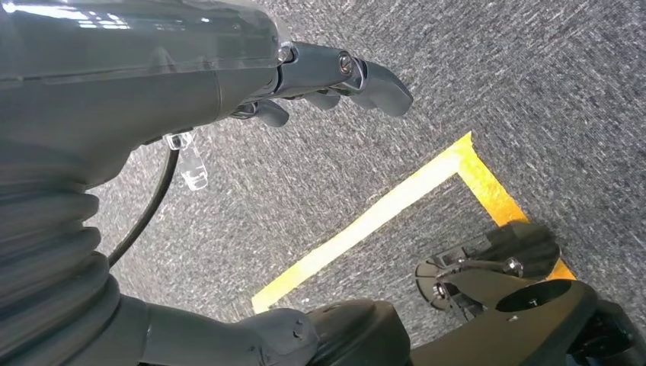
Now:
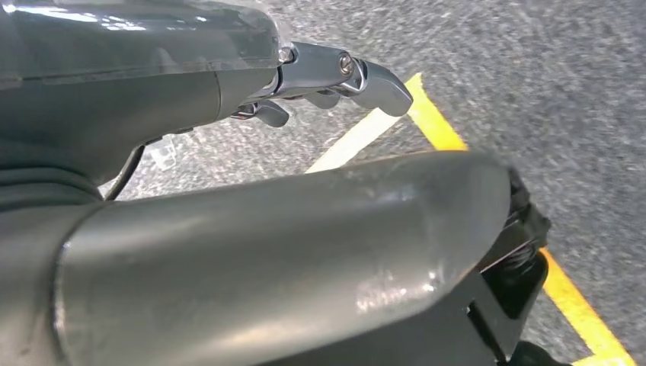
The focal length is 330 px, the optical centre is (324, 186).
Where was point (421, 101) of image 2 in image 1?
[473, 162]
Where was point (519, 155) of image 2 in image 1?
[592, 229]
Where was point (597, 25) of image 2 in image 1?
out of view
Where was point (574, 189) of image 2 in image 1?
out of view
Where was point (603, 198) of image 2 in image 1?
out of view
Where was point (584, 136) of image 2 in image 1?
out of view
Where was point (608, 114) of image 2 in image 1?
out of view
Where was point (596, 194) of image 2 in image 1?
out of view
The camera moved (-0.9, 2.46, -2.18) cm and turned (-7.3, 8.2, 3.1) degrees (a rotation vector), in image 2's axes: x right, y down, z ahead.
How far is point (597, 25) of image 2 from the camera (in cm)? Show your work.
Match in image 1: out of view, so can't triangulate
Depth ≈ 39.7 cm
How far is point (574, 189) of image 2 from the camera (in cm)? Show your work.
Match in image 1: out of view, so can't triangulate
Depth ≈ 43.7 cm
